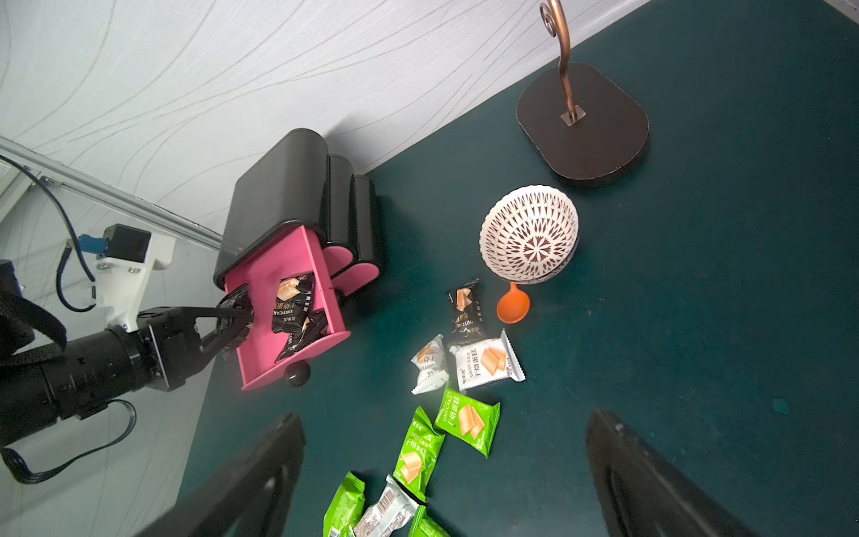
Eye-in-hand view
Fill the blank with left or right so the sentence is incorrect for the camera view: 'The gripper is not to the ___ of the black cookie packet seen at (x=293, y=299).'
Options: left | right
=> right
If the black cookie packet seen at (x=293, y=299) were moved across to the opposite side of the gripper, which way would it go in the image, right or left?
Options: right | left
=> right
